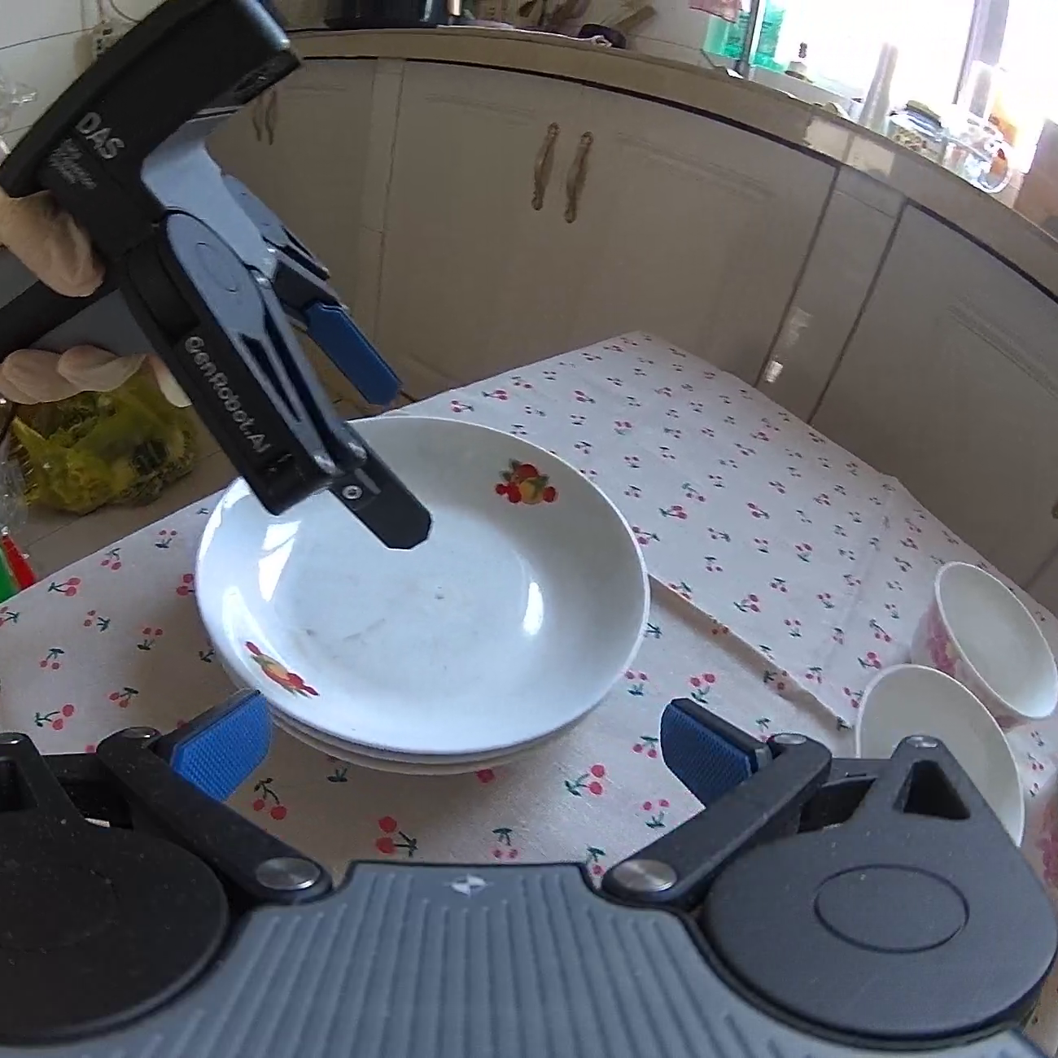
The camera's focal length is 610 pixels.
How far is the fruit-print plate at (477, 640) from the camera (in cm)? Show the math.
Actual span ≈ 17.3 cm
Edge pixels: (200, 549), (644, 623)
Apparent span = √((644 − 200)² + (623 − 549)²) = 450 px
Depth = focal length × actual span / apparent span = 610 × 17.3 / 450 = 23.5 cm
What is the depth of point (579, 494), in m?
0.279
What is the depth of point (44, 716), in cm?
20.0
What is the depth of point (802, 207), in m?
0.544
